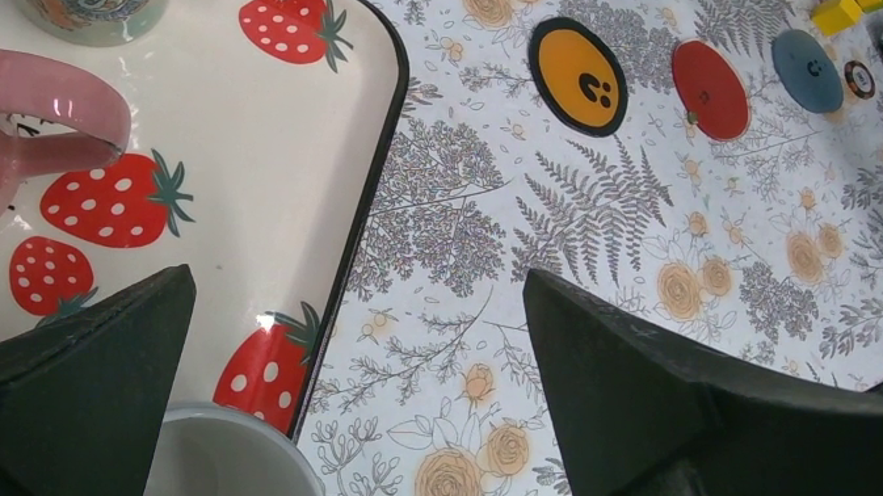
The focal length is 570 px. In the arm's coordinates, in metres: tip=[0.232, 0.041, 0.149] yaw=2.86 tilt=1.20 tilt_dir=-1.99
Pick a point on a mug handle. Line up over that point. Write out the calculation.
Mug handle: at (50, 91)
Spot straight below the gripper: (260, 330)
Offset right in the image ≈ -0.085 m
Offset up in the image ≈ 0.055 m
Image right, in the arm's axes = (cos(yaw), sin(yaw)) = (cos(2.86), sin(2.86)) = (-0.961, 0.278)
Image up, in the arm's axes = (-sin(yaw), cos(yaw)) = (-0.278, -0.961)
Move = offset right · image right + offset up · image up = -0.085 · (-0.961, 0.278) + 0.055 · (-0.278, -0.961) = (0.066, -0.076) m
New position = tip + move = (0.232, 0.041) + (0.066, -0.076) = (0.298, -0.035) m
Distance to move = √(0.066² + (-0.076)²) = 0.101 m
Lined up before moving (within 0.02 m)? 0.101 ≥ 0.02, so no
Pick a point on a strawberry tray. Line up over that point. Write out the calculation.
Strawberry tray: at (259, 146)
Spot straight below the gripper: (260, 330)
Offset right in the image ≈ -0.007 m
Offset up in the image ≈ 0.094 m
Image right, in the arm's axes = (cos(yaw), sin(yaw)) = (cos(2.86), sin(2.86)) = (-0.961, 0.278)
Image up, in the arm's axes = (-sin(yaw), cos(yaw)) = (-0.278, -0.961)
Move = offset right · image right + offset up · image up = -0.007 · (-0.961, 0.278) + 0.094 · (-0.278, -0.961) = (-0.019, -0.092) m
New position = tip + move = (0.232, 0.041) + (-0.019, -0.092) = (0.213, -0.051) m
Distance to move = √((-0.019)² + (-0.092)²) = 0.094 m
Lined up before moving (within 0.02 m)? 0.094 ≥ 0.02, so no
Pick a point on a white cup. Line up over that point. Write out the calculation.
White cup: at (232, 474)
Spot straight below the gripper: (260, 330)
Offset right in the image ≈ -0.014 m
Offset up in the image ≈ -0.058 m
Image right, in the arm's axes = (cos(yaw), sin(yaw)) = (cos(2.86), sin(2.86)) = (-0.961, 0.278)
Image up, in the arm's axes = (-sin(yaw), cos(yaw)) = (-0.278, -0.961)
Move = offset right · image right + offset up · image up = -0.014 · (-0.961, 0.278) + (-0.058) · (-0.278, -0.961) = (0.030, 0.052) m
New position = tip + move = (0.232, 0.041) + (0.030, 0.052) = (0.262, 0.093) m
Distance to move = √(0.030² + 0.052²) = 0.060 m
Lined up before moving (within 0.02 m)? 0.060 ≥ 0.02, so no
